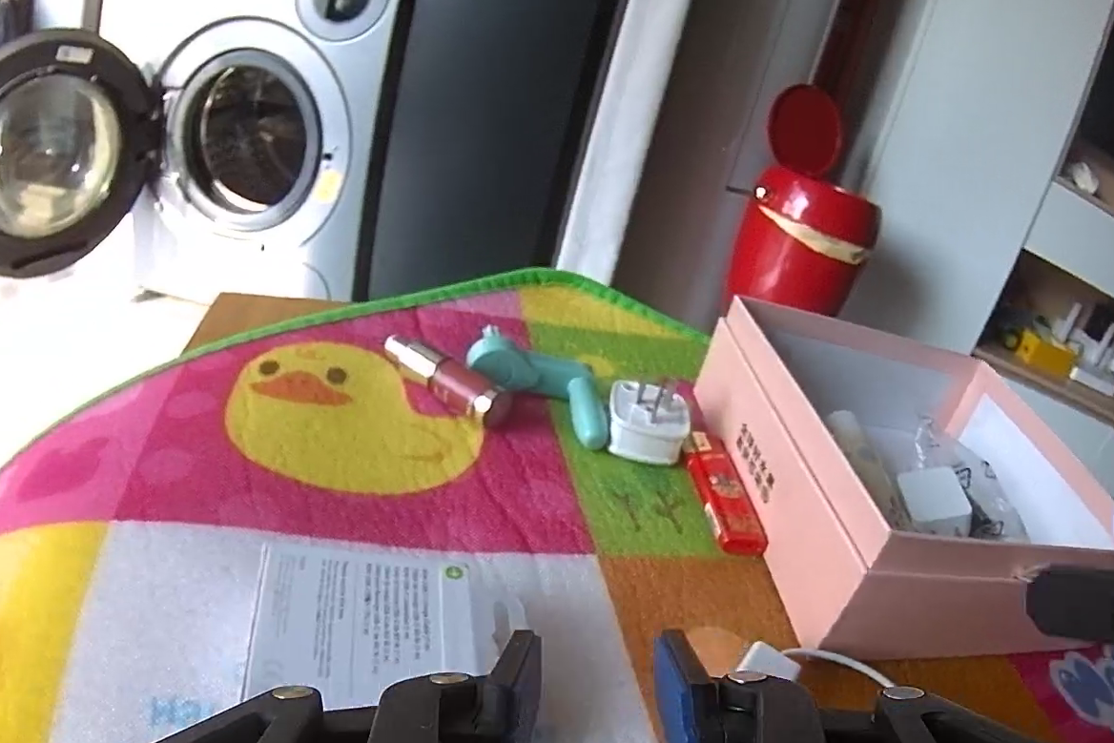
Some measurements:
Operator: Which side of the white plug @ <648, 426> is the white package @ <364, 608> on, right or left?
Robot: left
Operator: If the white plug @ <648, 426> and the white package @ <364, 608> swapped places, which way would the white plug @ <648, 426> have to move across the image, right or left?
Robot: left
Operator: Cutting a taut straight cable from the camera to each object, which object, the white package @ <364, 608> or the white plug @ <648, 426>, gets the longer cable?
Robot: the white plug
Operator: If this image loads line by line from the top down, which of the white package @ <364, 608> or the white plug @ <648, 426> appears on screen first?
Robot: the white plug
